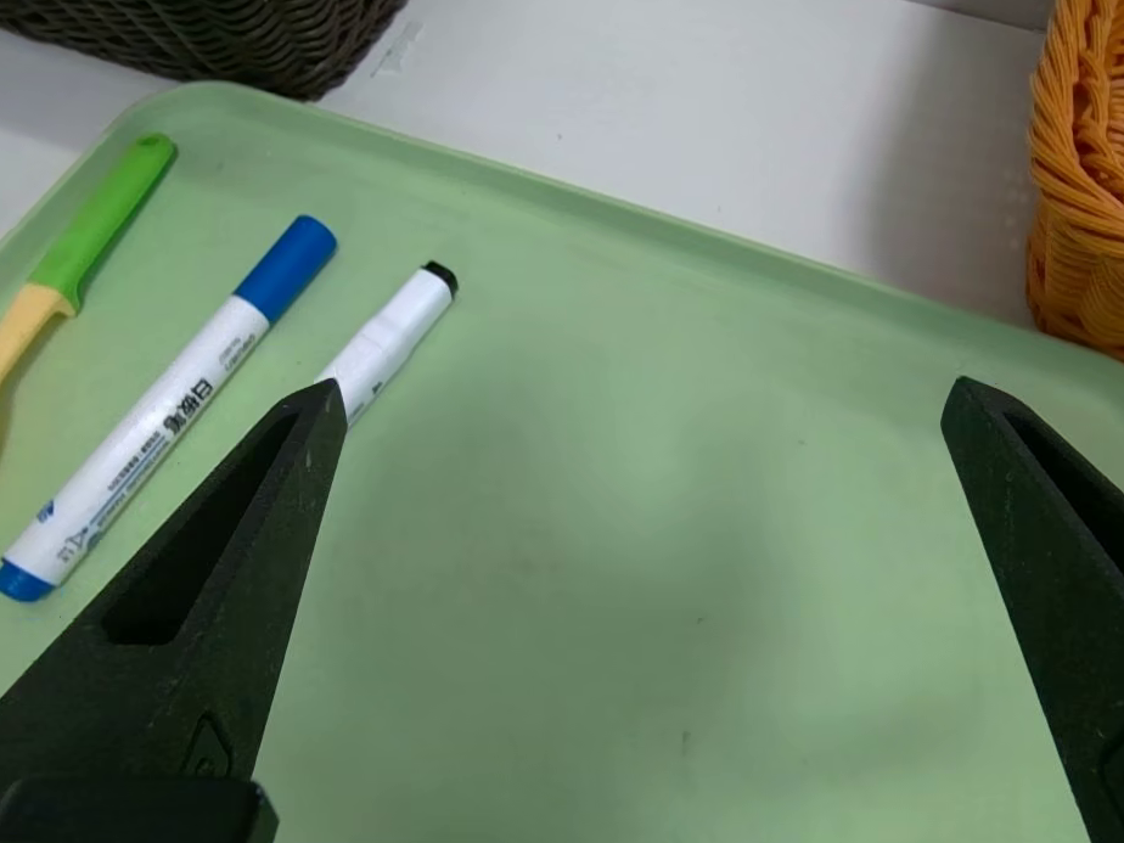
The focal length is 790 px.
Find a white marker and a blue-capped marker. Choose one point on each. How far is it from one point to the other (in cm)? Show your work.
White marker: pixel (375, 355), depth ≈ 24.1 cm
Blue-capped marker: pixel (72, 522), depth ≈ 21.9 cm
Gap in the image plane ≈ 9.3 cm
Depth gap = 24.1 − 21.9 = 2.2 cm
Total distance = √(gap in the image plane² + depth gap²) = √(9.3² + 2.2²) = 9.6 cm
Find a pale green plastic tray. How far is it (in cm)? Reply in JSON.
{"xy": [656, 641], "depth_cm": 22.0}
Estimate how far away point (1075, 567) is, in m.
0.092
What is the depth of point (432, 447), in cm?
24.4
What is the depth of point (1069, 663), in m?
0.093
